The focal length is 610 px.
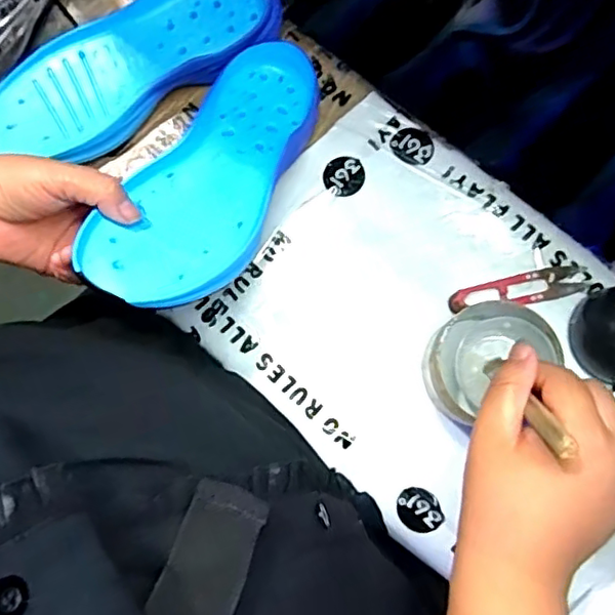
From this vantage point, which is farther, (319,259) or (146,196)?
(319,259)

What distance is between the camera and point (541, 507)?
296 mm

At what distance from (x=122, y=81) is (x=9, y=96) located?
89mm

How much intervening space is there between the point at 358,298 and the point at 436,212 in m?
0.090

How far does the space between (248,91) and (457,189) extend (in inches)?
6.92

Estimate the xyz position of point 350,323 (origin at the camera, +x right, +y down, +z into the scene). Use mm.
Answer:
(32, 12, 464)

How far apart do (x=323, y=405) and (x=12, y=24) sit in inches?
15.84

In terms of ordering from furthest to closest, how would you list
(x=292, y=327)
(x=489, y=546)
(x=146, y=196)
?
(x=292, y=327) → (x=146, y=196) → (x=489, y=546)

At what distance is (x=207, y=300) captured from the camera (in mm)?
465

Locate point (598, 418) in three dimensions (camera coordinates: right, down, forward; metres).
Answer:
(0.146, 0.056, 0.308)

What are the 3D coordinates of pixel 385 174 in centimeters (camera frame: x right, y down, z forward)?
(6.1, -10.4, 47.9)

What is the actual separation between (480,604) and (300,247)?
0.898 ft

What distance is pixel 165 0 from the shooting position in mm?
484

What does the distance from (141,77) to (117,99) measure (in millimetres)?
27

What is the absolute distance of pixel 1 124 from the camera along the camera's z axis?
1.570 feet

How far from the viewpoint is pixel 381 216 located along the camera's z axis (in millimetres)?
476

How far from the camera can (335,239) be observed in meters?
0.475

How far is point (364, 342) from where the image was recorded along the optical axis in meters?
0.460

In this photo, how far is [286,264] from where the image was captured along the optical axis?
471 mm

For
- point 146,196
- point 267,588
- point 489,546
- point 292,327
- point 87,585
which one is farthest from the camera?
point 292,327

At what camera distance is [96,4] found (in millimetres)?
513

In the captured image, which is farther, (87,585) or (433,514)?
(433,514)
